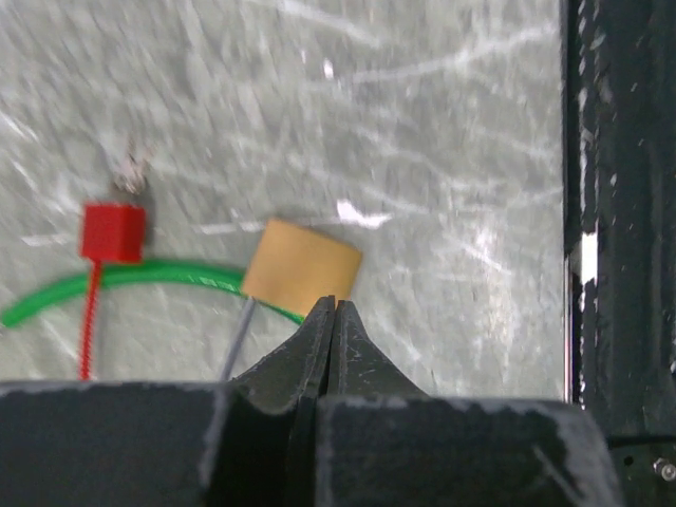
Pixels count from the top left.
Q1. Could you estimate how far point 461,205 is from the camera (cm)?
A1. Around 26.5 cm.

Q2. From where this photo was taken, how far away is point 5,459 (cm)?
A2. Around 3.2 cm.

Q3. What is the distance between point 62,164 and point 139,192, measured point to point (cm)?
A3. Around 4.6 cm.

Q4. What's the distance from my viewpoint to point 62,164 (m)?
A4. Around 0.265 m.

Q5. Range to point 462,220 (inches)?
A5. Around 10.5 in.

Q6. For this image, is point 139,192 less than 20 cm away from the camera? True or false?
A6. False.

